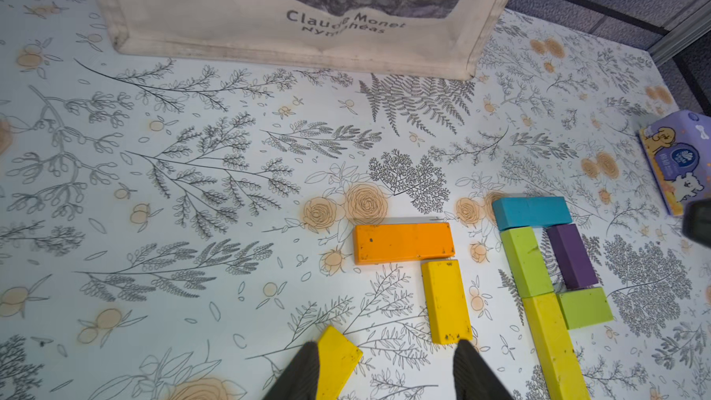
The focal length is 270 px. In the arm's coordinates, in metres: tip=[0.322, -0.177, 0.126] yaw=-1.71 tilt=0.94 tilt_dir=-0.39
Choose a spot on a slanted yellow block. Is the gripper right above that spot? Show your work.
Slanted yellow block: pixel (338, 361)
Spot straight below the gripper: (336, 343)
Offset right in the image ≈ 0.002 m
Offset up in the image ≈ -0.010 m
Image right, in the arm's axes = (cos(yaw), sin(yaw)) = (cos(-1.71), sin(-1.71)) = (-0.139, -0.990)
Image up, in the arm's axes = (-sin(yaw), cos(yaw)) = (0.990, -0.139)
Move = offset right * image right + offset up * image up = 0.002 * (-0.139, -0.990) + (-0.010) * (0.990, -0.139) = (-0.010, -0.001) m
Goal = tip + move = (0.322, -0.177) + (-0.010, -0.001) = (0.312, -0.178) m
Distance to move = sqrt((-0.010)^2 + (-0.001)^2) = 0.010 m
Lined up (within 0.02 m)? 0.010 < 0.02, so yes
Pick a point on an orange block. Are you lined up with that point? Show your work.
Orange block: pixel (403, 242)
Spot straight below the gripper: (336, 343)
Offset right in the image ≈ 0.051 m
Offset up in the image ≈ 0.070 m
Image right, in the arm's axes = (cos(yaw), sin(yaw)) = (cos(-1.71), sin(-1.71)) = (-0.139, -0.990)
Image up, in the arm's axes = (-sin(yaw), cos(yaw)) = (0.990, -0.139)
Move = offset right * image right + offset up * image up = 0.051 * (-0.139, -0.990) + 0.070 * (0.990, -0.139) = (0.062, -0.060) m
Goal = tip + move = (0.322, -0.177) + (0.062, -0.060) = (0.384, -0.237) m
Distance to move = sqrt(0.062^2 + (-0.060)^2) = 0.086 m
Lined up (within 0.02 m)? 0.086 >= 0.02, so no
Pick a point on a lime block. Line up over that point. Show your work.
Lime block: pixel (527, 262)
Spot straight below the gripper: (336, 343)
Offset right in the image ≈ 0.175 m
Offset up in the image ≈ 0.062 m
Image right, in the arm's axes = (cos(yaw), sin(yaw)) = (cos(-1.71), sin(-1.71)) = (-0.139, -0.990)
Image up, in the arm's axes = (-sin(yaw), cos(yaw)) = (0.990, -0.139)
Move = offset right * image right + offset up * image up = 0.175 * (-0.139, -0.990) + 0.062 * (0.990, -0.139) = (0.037, -0.182) m
Goal = tip + move = (0.322, -0.177) + (0.037, -0.182) = (0.359, -0.359) m
Distance to move = sqrt(0.037^2 + (-0.182)^2) = 0.186 m
Lined up already (within 0.02 m)? 0.186 >= 0.02, so no
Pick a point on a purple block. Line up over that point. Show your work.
Purple block: pixel (571, 256)
Spot straight below the gripper: (336, 343)
Offset right in the image ≈ 0.234 m
Offset up in the image ≈ 0.071 m
Image right, in the arm's axes = (cos(yaw), sin(yaw)) = (cos(-1.71), sin(-1.71)) = (-0.139, -0.990)
Image up, in the arm's axes = (-sin(yaw), cos(yaw)) = (0.990, -0.139)
Move = offset right * image right + offset up * image up = 0.234 * (-0.139, -0.990) + 0.071 * (0.990, -0.139) = (0.038, -0.242) m
Goal = tip + move = (0.322, -0.177) + (0.038, -0.242) = (0.360, -0.419) m
Distance to move = sqrt(0.038^2 + (-0.242)^2) = 0.245 m
Lined up already (within 0.02 m)? 0.245 >= 0.02, so no
